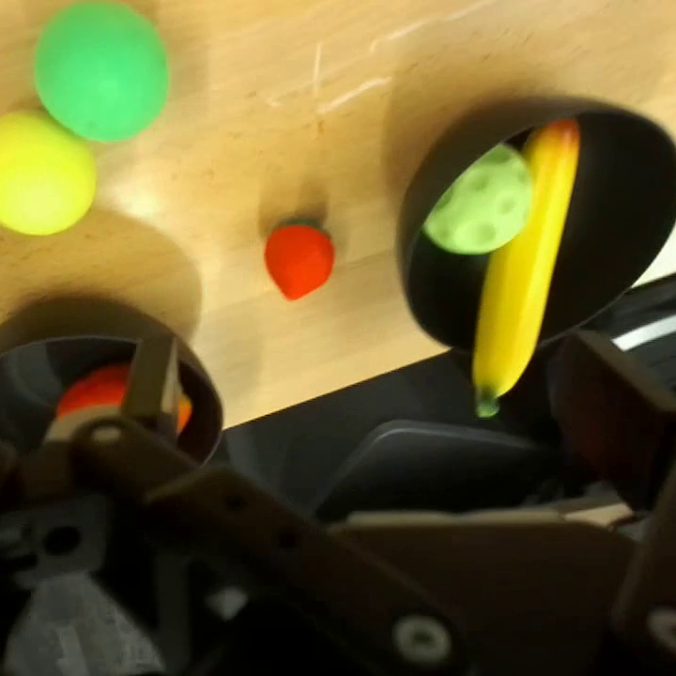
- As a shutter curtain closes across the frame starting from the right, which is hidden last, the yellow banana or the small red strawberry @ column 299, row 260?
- the small red strawberry
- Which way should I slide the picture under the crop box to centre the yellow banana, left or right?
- left
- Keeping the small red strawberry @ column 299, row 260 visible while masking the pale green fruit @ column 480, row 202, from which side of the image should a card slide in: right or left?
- right
